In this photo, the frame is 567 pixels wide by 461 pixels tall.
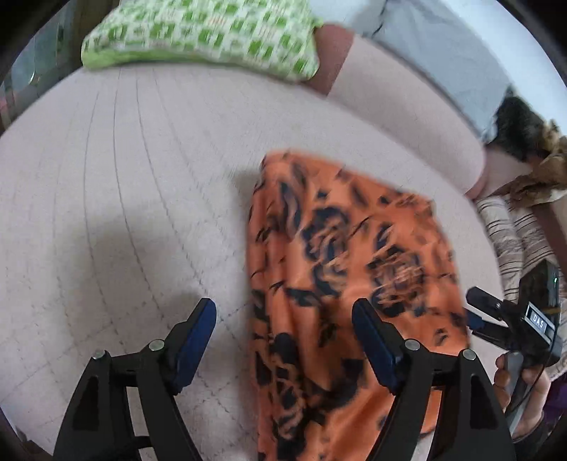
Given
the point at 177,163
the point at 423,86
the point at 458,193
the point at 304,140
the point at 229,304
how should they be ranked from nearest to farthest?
the point at 229,304, the point at 177,163, the point at 304,140, the point at 423,86, the point at 458,193

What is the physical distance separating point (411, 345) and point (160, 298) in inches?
5.80

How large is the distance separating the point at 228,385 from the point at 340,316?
0.085m

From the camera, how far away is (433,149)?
16.95 inches

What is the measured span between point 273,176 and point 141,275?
0.394 feet

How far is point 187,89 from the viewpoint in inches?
9.88

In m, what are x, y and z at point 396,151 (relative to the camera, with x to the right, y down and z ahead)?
(0.251, -0.204, 0.410)

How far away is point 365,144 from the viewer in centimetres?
35.5

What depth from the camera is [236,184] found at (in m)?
0.196

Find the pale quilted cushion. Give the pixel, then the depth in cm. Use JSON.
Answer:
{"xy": [124, 212], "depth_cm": 14.2}

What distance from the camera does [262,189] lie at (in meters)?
0.163

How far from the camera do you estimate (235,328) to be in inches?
5.42

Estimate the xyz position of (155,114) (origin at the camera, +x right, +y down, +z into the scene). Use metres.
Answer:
(-0.159, -0.160, 0.204)

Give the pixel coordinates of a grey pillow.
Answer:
[442, 46]

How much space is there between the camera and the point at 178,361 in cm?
6.7

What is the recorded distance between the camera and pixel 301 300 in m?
0.125

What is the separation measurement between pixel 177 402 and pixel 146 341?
0.144ft

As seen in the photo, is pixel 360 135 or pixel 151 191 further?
pixel 360 135

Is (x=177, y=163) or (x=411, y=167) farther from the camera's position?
(x=411, y=167)
